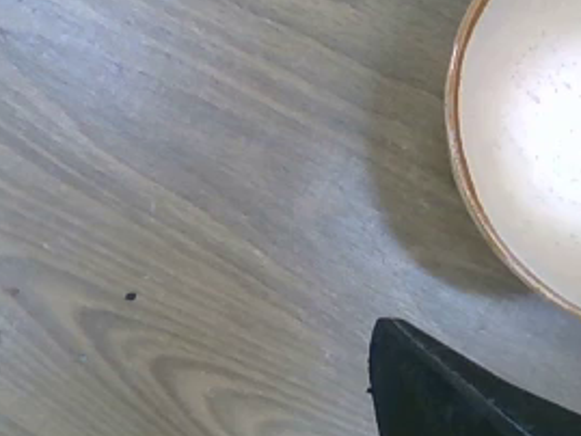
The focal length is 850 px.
<question>What is the direct line distance between the point at (169, 372) and the point at (411, 301), in cm? Leave out the unit.</question>
<answer>8.3</answer>
<question>How far off is the point at (536, 102) from the point at (566, 9), in cm? Leave out the unit.</question>
<answer>3.0</answer>
<question>Estimate the real-world distance between the point at (275, 212) and the point at (87, 320). (Unit: cm) Leave out the unit.</question>
<answer>7.2</answer>
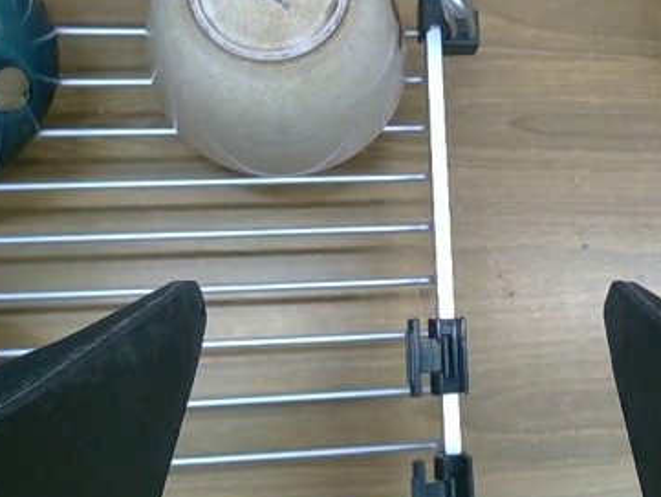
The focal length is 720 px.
<question>What is the direct line distance between the point at (370, 450) and the upturned beige bowl seen at (277, 37), in cm? Leave out the unit.</question>
<answer>19.5</answer>
<question>How far off is the point at (129, 224) from the point at (200, 15), in cm? Leave out the unit.</question>
<answer>13.2</answer>
<question>Estimate the real-world distance between the point at (317, 96) and the point at (37, 430). (Unit: cm) Leave out the unit.</question>
<answer>20.3</answer>
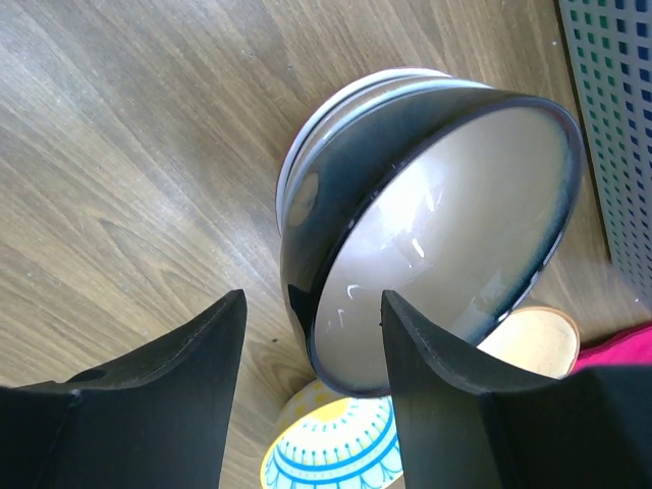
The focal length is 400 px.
<question>What is the direct line distance between the cream bowl seen at (535, 331) and the tilted dark bowl seen at (438, 224), in cm? Leave out the unit.</question>
<answer>18.8</answer>
<question>How far off is the wooden table seen at (122, 153) from the point at (555, 67), in cm? Leave out the unit.</question>
<answer>26.3</answer>
<question>Estimate the real-world distance between the point at (456, 470) and the white-rimmed bowl seen at (302, 153). (Unit: cm) Leave out the unit.</question>
<answer>11.8</answer>
